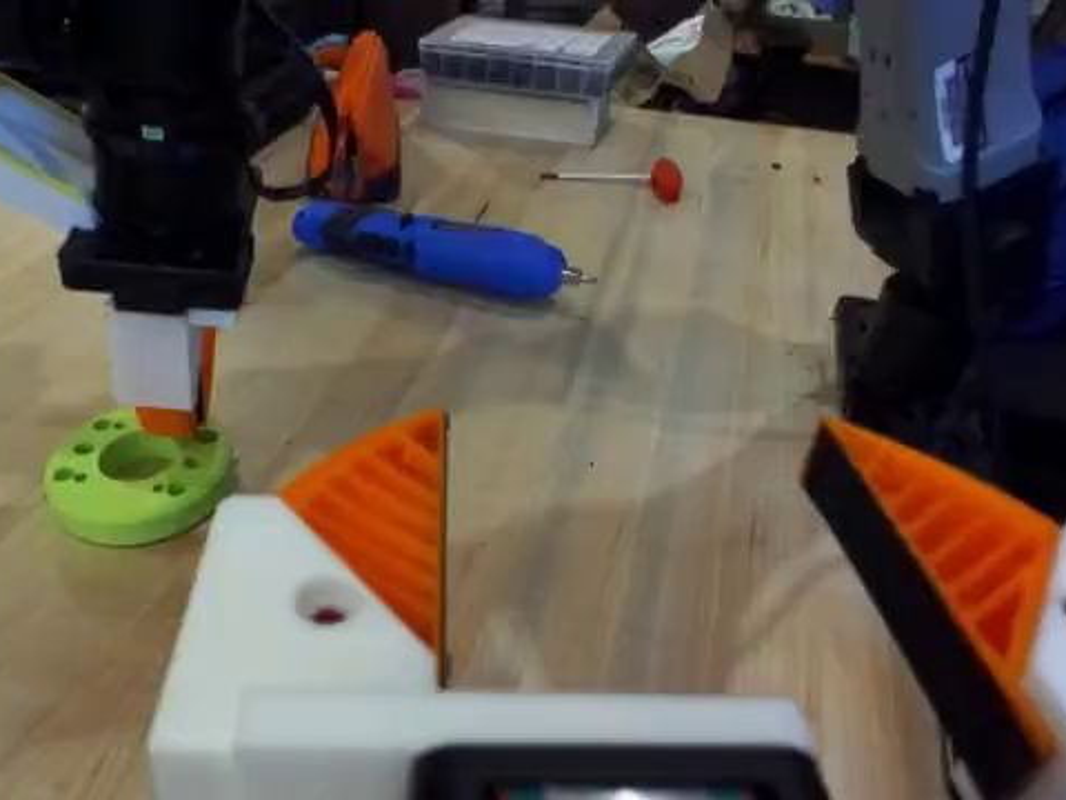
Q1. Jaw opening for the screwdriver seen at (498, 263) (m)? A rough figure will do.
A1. 0.04

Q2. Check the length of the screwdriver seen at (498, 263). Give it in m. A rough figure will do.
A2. 0.23

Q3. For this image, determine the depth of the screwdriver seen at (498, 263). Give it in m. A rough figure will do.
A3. 0.54

